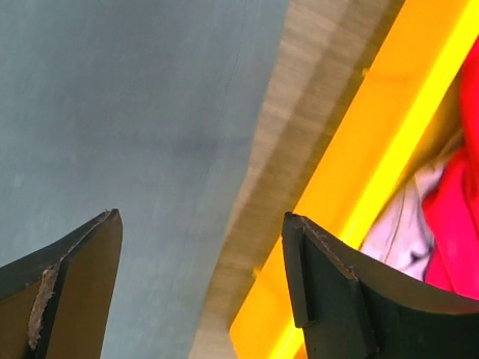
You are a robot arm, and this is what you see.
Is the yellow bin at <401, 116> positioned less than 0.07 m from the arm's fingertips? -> no
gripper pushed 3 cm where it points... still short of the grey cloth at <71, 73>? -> yes
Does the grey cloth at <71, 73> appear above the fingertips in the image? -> yes
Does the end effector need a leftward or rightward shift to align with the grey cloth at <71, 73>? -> left
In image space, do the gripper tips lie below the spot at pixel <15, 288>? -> no
